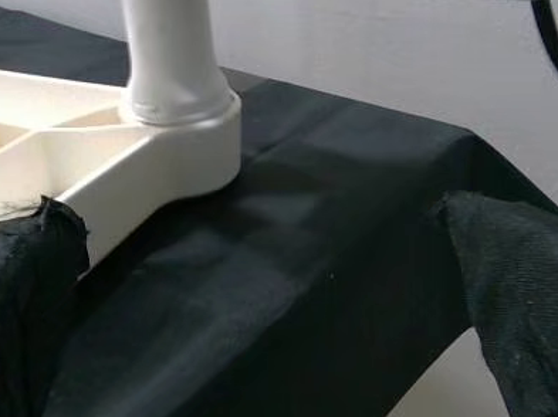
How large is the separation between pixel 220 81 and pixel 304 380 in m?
0.145

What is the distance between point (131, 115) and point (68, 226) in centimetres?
18.8

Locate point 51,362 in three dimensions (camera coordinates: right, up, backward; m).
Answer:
(-0.034, -0.023, -0.086)

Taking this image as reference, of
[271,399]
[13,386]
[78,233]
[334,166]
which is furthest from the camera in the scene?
[334,166]

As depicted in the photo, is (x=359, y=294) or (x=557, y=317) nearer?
(x=557, y=317)

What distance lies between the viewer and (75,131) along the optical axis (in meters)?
0.268

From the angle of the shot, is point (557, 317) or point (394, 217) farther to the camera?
point (394, 217)

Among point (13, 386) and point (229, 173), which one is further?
point (229, 173)

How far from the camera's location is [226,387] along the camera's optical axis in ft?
0.662

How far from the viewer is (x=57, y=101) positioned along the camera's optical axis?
12.23 inches

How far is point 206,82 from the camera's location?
0.274 m

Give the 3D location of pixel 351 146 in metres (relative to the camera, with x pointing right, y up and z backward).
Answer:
(0.042, 0.036, -0.337)

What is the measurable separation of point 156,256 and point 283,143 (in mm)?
123

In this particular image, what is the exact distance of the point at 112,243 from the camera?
0.245 meters

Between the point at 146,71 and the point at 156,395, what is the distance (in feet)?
0.483

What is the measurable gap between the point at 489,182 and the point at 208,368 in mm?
222

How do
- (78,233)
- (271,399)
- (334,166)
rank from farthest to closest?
(334,166) → (271,399) → (78,233)

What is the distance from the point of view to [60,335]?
0.091 m

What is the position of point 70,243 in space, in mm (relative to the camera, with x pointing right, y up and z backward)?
(-34, -6, -93)

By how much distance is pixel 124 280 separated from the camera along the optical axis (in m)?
0.236

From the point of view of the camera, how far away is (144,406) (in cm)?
18.5

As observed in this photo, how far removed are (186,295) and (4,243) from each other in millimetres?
149

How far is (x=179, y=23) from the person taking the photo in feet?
0.834
